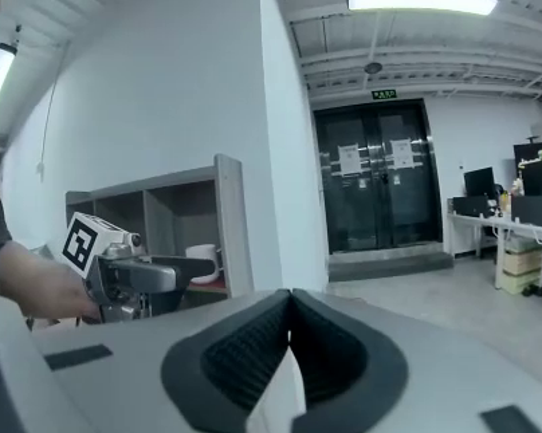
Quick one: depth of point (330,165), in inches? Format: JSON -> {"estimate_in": 121.8}
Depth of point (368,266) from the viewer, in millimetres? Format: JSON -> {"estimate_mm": 2826}
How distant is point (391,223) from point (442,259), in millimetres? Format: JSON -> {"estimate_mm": 956}
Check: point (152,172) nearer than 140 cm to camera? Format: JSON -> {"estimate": true}
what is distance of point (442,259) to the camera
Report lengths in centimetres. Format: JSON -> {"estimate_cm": 239.3}
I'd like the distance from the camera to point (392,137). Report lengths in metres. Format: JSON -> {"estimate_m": 2.745}
